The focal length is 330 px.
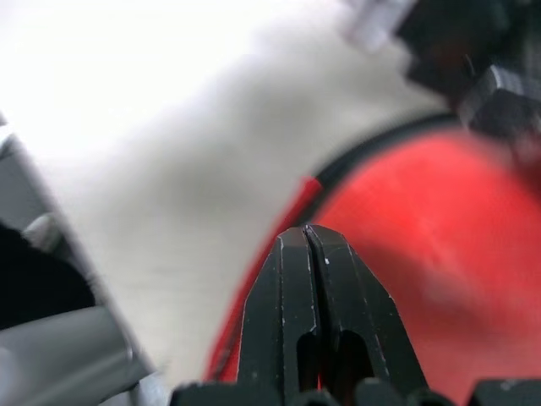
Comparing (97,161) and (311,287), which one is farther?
(97,161)

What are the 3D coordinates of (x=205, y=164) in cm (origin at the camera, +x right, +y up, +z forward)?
(-3.2, 2.1, 17.7)

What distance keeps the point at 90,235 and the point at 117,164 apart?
4.4 cm

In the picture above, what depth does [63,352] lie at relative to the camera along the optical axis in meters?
0.310

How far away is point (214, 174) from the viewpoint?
0.570 ft

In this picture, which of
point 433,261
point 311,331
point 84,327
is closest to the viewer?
point 311,331

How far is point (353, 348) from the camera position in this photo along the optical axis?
0.061m

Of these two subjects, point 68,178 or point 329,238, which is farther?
point 68,178

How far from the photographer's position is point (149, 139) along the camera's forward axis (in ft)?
0.625

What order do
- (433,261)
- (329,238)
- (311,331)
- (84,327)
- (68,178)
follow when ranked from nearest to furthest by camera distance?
(311,331) < (329,238) < (433,261) < (68,178) < (84,327)

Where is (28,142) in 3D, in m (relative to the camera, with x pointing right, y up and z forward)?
(-0.141, 0.036, 0.196)

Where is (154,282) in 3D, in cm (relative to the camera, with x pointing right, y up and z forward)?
(-5.0, -3.6, 15.0)

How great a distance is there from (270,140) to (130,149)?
0.081 metres

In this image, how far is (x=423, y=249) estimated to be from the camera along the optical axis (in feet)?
0.395

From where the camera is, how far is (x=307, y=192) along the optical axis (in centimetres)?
12.7

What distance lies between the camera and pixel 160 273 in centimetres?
15.2

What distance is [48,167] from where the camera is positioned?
185 millimetres

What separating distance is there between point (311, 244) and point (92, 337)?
13.29 inches

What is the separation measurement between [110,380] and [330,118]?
33.3 cm

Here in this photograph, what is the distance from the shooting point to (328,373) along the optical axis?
0.065 m

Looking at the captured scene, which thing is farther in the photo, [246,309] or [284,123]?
[284,123]

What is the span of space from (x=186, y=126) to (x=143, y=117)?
0.029m

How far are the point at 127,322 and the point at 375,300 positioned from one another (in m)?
0.113
